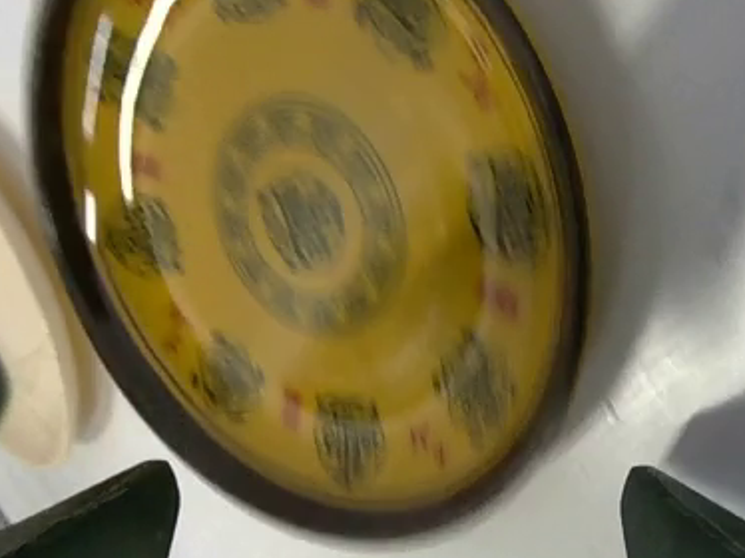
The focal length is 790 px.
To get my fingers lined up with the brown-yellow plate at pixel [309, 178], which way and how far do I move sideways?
left 0.020 m

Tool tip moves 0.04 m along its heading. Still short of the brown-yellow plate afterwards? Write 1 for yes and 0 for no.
1

